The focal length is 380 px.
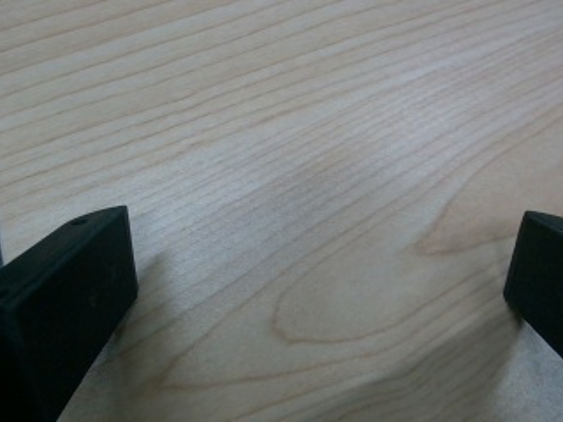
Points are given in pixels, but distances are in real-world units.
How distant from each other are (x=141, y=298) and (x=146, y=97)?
0.065 metres

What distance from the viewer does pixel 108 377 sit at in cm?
8.9

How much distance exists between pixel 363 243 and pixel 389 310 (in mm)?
18

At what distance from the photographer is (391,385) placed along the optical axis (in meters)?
0.088

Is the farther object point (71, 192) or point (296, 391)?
point (71, 192)

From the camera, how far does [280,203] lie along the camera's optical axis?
0.353 feet

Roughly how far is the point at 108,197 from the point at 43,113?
0.040m

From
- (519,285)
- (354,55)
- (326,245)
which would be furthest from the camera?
(354,55)

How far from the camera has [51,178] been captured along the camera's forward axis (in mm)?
111

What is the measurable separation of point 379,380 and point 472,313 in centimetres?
2.9

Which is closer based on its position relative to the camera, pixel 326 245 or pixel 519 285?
pixel 519 285

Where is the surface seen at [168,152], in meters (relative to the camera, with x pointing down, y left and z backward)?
(-0.018, 0.034, -0.115)

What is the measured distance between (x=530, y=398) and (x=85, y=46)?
0.168 metres

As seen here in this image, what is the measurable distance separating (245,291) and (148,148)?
53 mm

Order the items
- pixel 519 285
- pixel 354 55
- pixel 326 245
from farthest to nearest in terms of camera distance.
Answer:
pixel 354 55 → pixel 326 245 → pixel 519 285

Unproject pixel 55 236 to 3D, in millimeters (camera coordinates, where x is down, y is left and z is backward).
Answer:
(5, 42, -72)

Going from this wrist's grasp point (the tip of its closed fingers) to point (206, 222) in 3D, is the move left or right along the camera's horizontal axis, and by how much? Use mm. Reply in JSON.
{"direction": "left", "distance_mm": 31}

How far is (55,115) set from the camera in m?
0.121

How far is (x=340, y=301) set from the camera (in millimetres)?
96

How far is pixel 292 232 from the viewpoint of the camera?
0.340 feet

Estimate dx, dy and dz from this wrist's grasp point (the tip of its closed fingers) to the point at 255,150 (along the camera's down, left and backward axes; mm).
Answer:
(-26, 18, -1)

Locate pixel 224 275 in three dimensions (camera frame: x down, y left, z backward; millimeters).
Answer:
(17, 15, -99)

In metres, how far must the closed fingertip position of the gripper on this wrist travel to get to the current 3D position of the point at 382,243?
0.020

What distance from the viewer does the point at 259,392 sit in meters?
0.088

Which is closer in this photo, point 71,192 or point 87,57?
point 71,192

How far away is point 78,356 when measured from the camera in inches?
2.62

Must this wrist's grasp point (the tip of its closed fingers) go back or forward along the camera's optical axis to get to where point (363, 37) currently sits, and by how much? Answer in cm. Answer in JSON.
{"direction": "forward", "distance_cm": 2.1}
